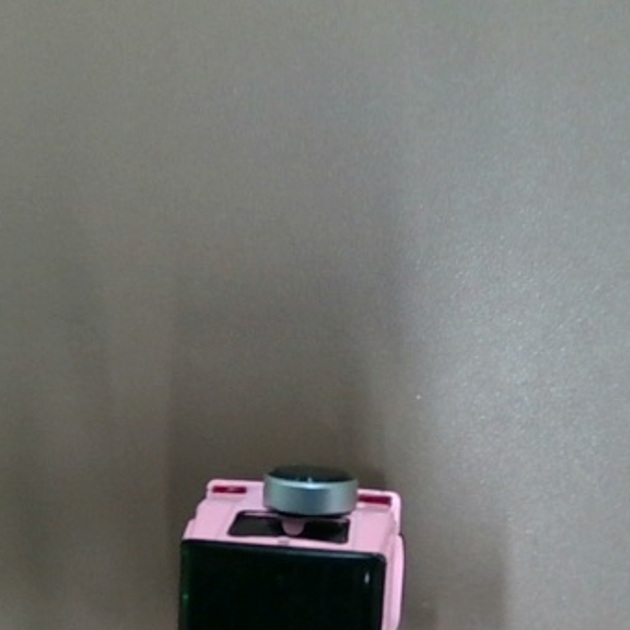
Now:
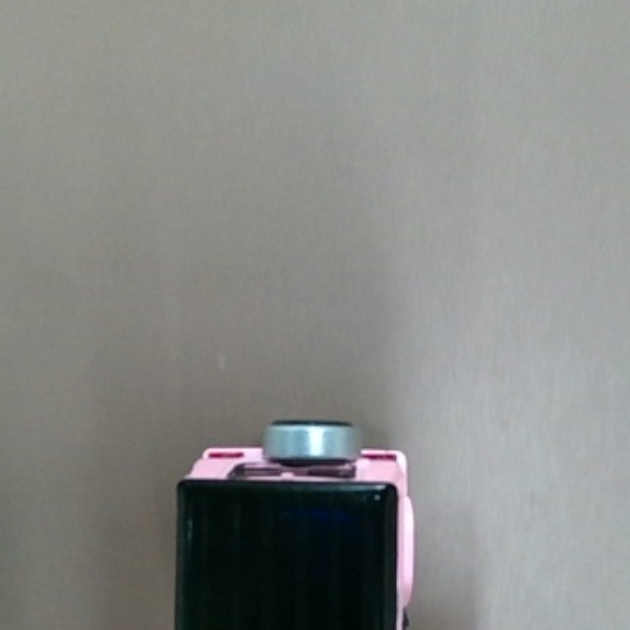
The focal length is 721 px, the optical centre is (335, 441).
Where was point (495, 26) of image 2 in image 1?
out of view
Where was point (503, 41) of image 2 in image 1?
out of view
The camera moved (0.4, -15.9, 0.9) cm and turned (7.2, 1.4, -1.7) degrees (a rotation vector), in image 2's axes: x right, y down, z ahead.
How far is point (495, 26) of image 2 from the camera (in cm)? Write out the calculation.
Same point in image 1: out of view, so can't triangulate
Depth ≈ 18.1 cm
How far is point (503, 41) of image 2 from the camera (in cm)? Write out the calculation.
Same point in image 1: out of view, so can't triangulate
Depth ≈ 18.1 cm
